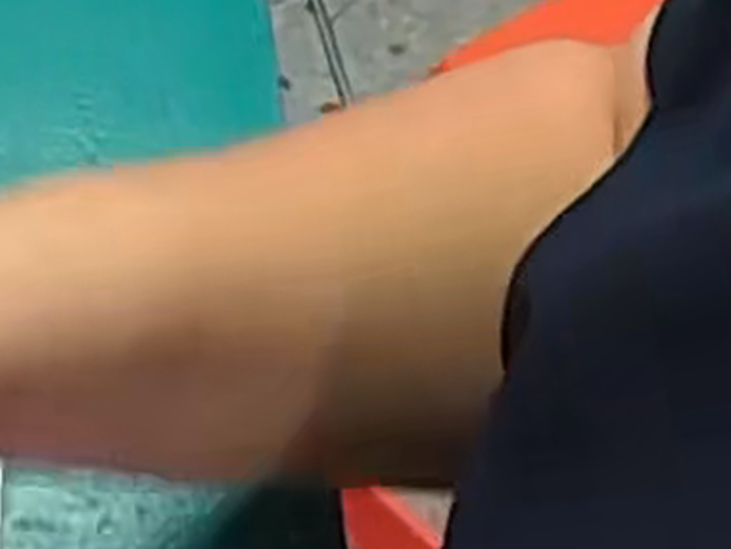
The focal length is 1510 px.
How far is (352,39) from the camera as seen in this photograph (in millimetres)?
1762

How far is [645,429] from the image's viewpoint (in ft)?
0.663

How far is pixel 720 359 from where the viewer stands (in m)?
0.198

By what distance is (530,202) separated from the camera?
321 mm

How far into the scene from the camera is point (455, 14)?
190.3 cm
